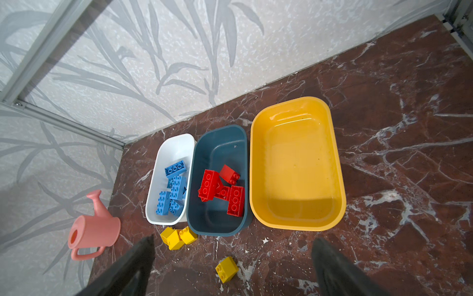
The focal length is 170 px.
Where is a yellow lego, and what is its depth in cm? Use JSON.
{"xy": [227, 269], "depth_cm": 35.5}
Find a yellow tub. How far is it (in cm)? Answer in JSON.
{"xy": [298, 199], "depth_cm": 35.0}
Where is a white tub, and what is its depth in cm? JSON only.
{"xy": [176, 149], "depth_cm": 58.2}
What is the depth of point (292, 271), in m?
0.315
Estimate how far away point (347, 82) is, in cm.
38.5
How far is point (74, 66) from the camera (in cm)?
48.5
